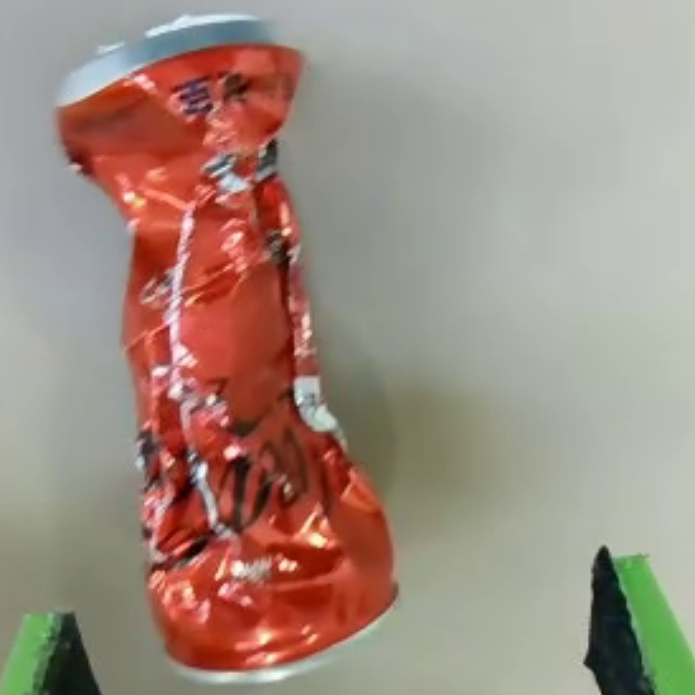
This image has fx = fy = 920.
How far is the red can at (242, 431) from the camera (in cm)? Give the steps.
Real size ≈ 12.0 cm
Opposite edges: (165, 24), (288, 669)
Apparent size = √((288 - 165)² + (669 - 24)²) = 657 px
Distance = focal length · real size / apparent size = 920 · 12.0 / 657 = 16.8 cm
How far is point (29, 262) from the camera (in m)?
0.206
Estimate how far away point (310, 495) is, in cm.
17.5
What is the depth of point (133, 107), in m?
0.160
